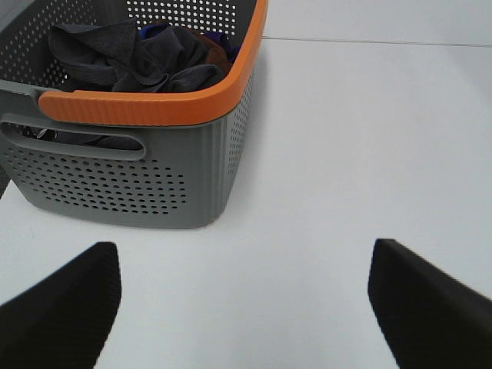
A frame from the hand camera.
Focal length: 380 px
(1) L/R offset to the dark charcoal-grey towel at <131, 54> from the tips?
A. 0.122 metres left
B. 0.122 metres right
Solution: A.
(2) Checking: how far is the dark charcoal-grey towel at <131, 54> from my camera right now?
A. 0.103 metres
B. 0.267 metres
C. 0.430 metres
D. 0.166 metres
Solution: C.
(3) Looking at this wrist-camera photo, should the end effector go up or down to be pointed right at the dark charcoal-grey towel at <131, 54>?
A. up
B. down
Solution: A.
